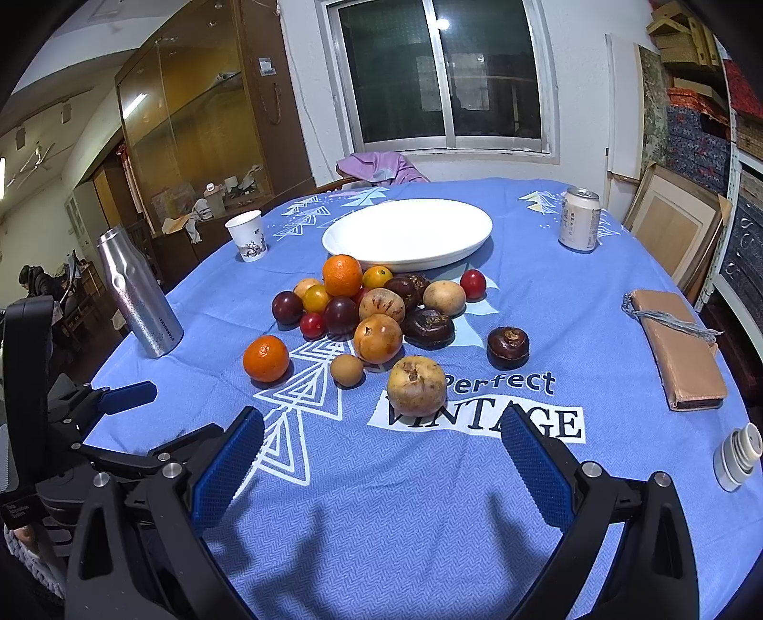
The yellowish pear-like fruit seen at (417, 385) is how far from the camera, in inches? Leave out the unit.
7.9

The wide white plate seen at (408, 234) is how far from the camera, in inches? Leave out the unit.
18.2

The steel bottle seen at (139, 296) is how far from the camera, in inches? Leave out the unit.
11.4

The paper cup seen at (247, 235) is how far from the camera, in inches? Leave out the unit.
18.8

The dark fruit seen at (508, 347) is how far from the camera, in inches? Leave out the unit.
9.1

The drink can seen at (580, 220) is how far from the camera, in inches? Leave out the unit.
13.3

